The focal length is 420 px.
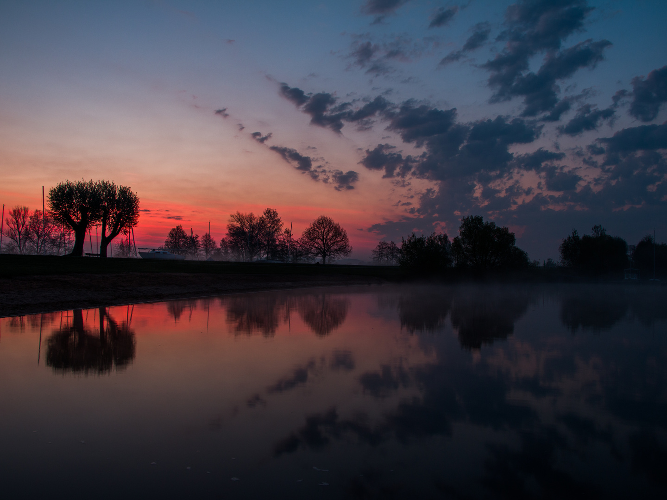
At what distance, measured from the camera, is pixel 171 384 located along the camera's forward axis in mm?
7309

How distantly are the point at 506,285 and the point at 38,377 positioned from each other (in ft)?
207

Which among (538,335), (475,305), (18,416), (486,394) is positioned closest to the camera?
(18,416)

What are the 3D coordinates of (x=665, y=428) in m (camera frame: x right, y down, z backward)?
(4.56, 2.46, -5.65)

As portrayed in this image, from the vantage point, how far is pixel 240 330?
1316 cm

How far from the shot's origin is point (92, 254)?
192ft

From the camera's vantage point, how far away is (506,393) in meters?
7.06

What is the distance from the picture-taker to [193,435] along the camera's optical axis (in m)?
5.17

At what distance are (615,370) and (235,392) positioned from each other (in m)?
7.90

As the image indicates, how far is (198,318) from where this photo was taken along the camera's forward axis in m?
15.8

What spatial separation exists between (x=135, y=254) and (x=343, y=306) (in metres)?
67.8

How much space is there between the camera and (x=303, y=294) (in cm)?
3130

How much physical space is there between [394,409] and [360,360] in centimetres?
317

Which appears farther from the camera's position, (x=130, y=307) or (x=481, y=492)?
(x=130, y=307)

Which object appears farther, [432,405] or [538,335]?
[538,335]

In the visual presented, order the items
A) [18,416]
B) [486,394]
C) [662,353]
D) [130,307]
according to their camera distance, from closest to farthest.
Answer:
[18,416], [486,394], [662,353], [130,307]

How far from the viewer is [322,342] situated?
1152 centimetres

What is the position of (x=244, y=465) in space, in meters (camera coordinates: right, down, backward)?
(-0.94, 2.28, -4.44)

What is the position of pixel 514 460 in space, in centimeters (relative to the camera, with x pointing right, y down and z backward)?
(202, 236, -463)

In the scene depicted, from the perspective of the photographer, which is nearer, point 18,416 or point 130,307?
point 18,416

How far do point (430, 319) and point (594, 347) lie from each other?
6.70m

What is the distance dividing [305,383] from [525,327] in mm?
10808

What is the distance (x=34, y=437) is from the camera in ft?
16.5
